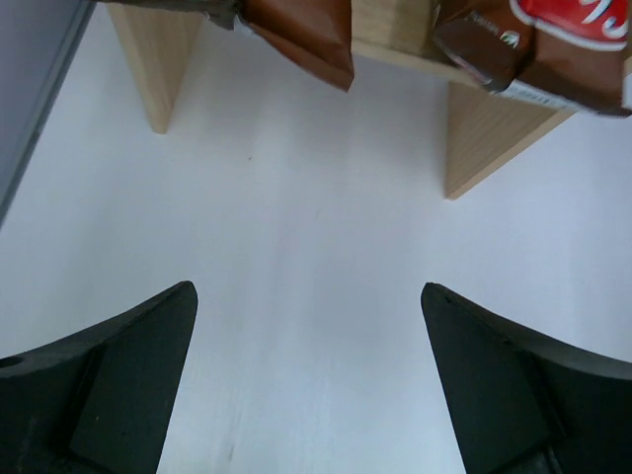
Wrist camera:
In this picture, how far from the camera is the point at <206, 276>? 0.43 m
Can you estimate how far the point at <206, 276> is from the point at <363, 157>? 0.25 m
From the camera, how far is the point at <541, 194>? 0.55 m
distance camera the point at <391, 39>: 0.30 m
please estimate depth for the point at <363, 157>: 0.52 m
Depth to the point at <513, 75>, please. 0.28 m
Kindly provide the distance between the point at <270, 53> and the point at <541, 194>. 0.44 m
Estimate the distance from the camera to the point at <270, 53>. 0.54 m
